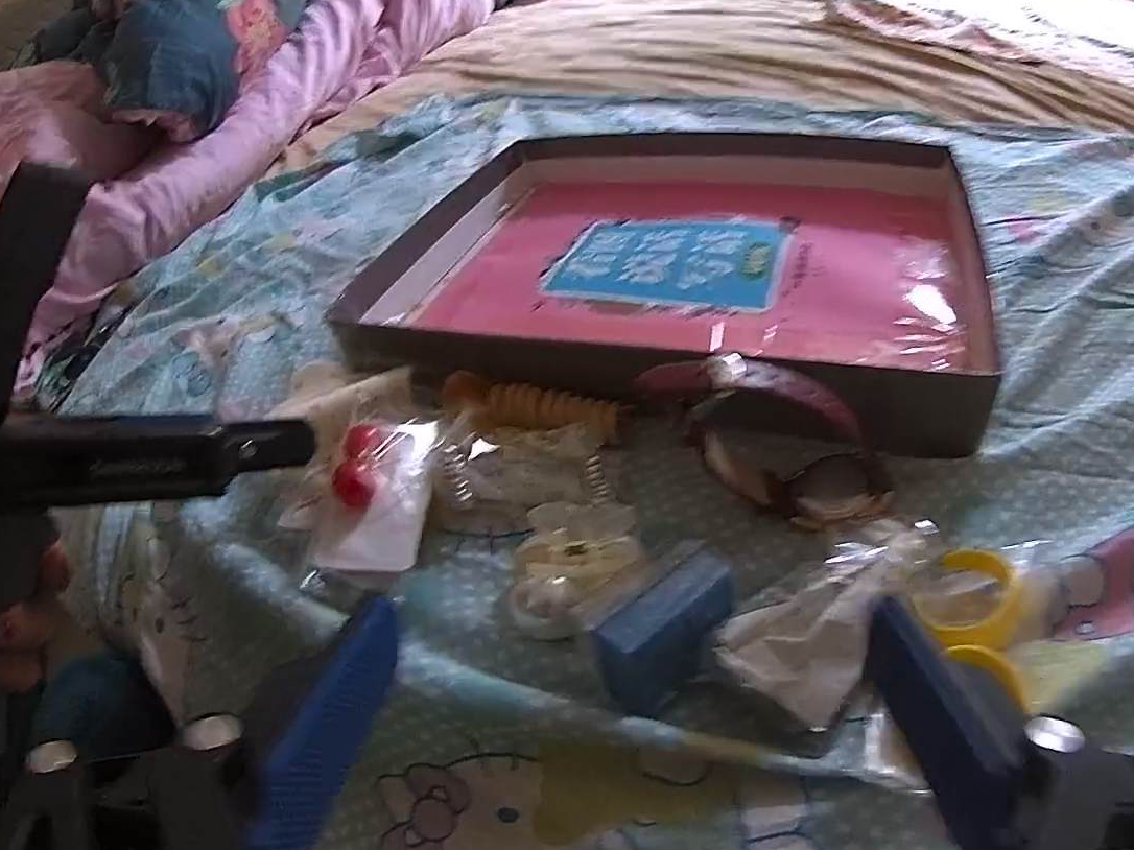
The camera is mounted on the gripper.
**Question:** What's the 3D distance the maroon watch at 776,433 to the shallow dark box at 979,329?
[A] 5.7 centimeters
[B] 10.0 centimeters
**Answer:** B

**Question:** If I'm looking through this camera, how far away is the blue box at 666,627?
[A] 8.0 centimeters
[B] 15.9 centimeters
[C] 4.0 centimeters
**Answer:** B

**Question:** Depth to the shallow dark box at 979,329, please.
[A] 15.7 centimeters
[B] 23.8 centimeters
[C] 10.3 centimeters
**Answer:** B

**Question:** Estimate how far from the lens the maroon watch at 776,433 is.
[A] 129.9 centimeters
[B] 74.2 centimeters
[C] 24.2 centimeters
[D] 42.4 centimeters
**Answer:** C

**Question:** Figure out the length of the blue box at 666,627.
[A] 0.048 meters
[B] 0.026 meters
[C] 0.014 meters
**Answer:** A

